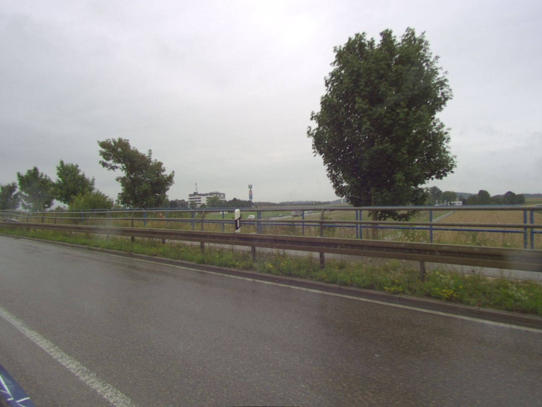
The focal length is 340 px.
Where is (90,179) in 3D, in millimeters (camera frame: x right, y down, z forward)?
(-17770, -2283, 32862)

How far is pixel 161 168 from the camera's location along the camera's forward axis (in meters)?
24.8

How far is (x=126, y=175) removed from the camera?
2518cm

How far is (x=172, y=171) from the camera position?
24.1m

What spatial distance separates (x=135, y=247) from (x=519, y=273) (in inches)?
383

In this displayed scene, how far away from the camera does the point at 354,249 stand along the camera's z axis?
20.4 feet

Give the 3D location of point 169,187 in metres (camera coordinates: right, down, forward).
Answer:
(-7.39, -1.15, 24.46)

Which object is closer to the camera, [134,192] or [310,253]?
[310,253]

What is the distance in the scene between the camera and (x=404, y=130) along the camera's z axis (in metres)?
10.7

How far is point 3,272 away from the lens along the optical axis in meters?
8.11

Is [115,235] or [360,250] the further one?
[115,235]

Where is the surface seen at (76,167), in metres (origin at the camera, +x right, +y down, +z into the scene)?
(-18.99, -3.42, 32.56)

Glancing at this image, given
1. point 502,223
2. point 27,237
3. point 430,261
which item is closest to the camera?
point 502,223

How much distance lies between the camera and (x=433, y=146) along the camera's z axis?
11186 mm

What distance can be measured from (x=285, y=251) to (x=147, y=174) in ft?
59.5

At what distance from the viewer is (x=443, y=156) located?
11343 mm

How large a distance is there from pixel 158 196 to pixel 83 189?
1275cm

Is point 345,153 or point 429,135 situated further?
point 345,153

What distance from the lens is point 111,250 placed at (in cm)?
1126

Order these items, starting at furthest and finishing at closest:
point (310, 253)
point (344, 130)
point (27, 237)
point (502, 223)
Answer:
point (27, 237) → point (344, 130) → point (310, 253) → point (502, 223)

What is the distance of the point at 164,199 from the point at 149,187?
1.50 metres

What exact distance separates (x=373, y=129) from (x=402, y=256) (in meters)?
6.12

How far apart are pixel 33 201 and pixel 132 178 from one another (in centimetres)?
2541
